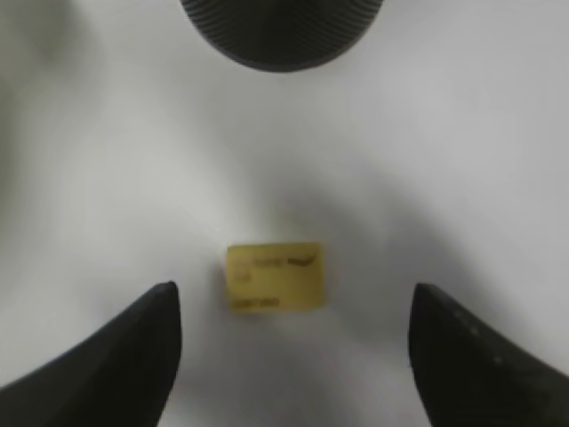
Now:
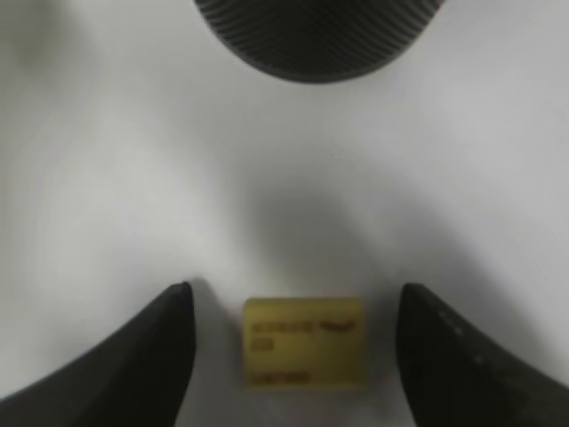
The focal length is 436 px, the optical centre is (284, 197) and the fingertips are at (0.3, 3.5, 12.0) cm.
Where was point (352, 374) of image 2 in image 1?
[313, 296]
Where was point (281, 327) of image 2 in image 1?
[256, 263]
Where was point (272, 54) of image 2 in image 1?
[245, 48]
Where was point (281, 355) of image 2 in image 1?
[257, 285]
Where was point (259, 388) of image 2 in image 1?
[240, 310]
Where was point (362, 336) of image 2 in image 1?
[321, 269]
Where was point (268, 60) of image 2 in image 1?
[243, 52]
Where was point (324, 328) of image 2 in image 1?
[290, 263]
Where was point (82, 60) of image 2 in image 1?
[92, 54]
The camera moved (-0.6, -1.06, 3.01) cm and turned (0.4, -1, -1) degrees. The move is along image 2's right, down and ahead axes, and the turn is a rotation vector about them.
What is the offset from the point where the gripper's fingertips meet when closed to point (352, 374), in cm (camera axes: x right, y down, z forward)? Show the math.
Same point in image 1: (313, 296)
Lens distortion: small
With the camera's turn undone = (313, 296) rotated by (-0.4, 1, 1) degrees = (319, 300)
Parallax in y = 300 - 374 = -74 px
Pixels from centre = 300 - 197 = 103 px
Depth = (focal length * move down - pixels from centre * move ahead) / parallax = (436 * (-1.06) - 103 * 3.01) / (-74) = (-462.16 - 310.03) / (-74) = -772.19 / (-74) = 10.4 cm
Right of the camera = (x - centre x) * depth / focal length = (352 - 284) * 10.4 / 436 = 1.6 cm
Down from the camera = (y - centre y) * depth / focal length = (374 - 197) * 10.4 / 436 = 4.2 cm
Offset = (right, down, depth) - fingertips = (1.6, 4.2, 10.4) - (0.3, 3.5, 12.0) = (1.3, 0.7, -1.6) cm
If I closed now, would that point be between the fingertips? yes
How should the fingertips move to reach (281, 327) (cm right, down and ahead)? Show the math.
Same point in image 1: (256, 263)
Lens distortion: small
With the camera's turn undone = (256, 263) rotated by (-0.4, 1, 1) degrees = (262, 266)
Parallax in y = 266 - 327 = -61 px
Pixels from centre = 266 - 197 = 69 px
Depth = (focal length * move down - pixels from centre * move ahead) / parallax = (436 * (-1.06) - 69 * 3.01) / (-61) = (-462.16 - 207.69) / (-61) = -669.85 / (-61) = 11.0 cm
Right of the camera = (x - centre x) * depth / focal length = (281 - 284) * 11.0 / 436 = -0.1 cm
Down from the camera = (y - centre y) * depth / focal length = (327 - 197) * 11.0 / 436 = 3.3 cm
Offset = (right, down, depth) - fingertips = (-0.1, 3.3, 11.0) - (0.3, 3.5, 12.0) = (-0.4, -0.2, -1.0) cm
If I closed now, would that point be between the fingertips? yes
